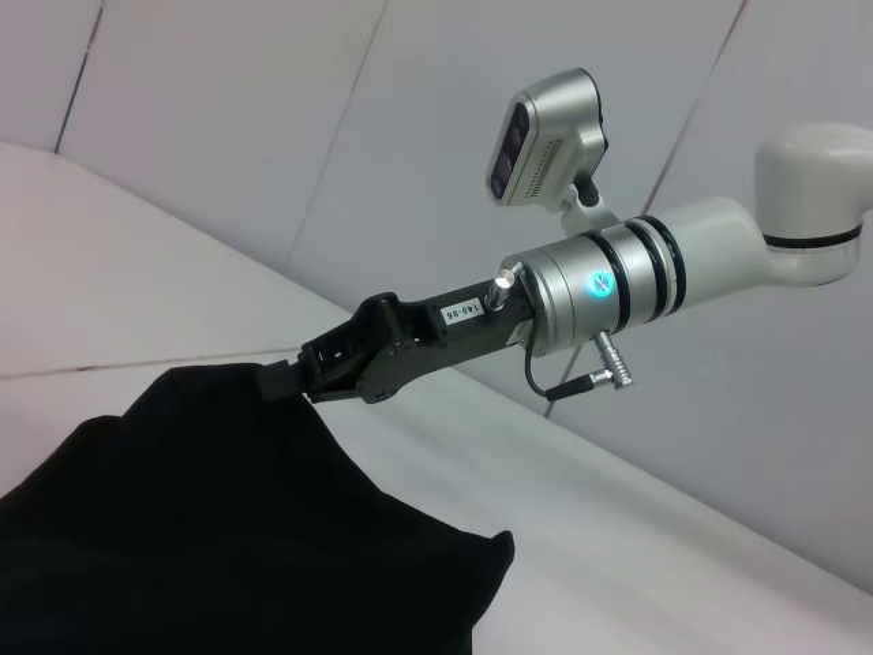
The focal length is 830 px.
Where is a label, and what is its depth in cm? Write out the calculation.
Position in the image: (465, 310)
Endpoints: (443, 317), (480, 305)
Apparent size = √((480 − 443)² + (317 − 305)²) = 39 px
Real size ≈ 2.1 cm
Distance from the camera = focal length × real size / apparent size = 830 × 2.1 / 39 = 44.7 cm
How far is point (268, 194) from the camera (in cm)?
101.0
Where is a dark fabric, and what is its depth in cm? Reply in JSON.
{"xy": [205, 521], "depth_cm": 39.8}
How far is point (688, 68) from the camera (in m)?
0.82
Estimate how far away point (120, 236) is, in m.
0.86
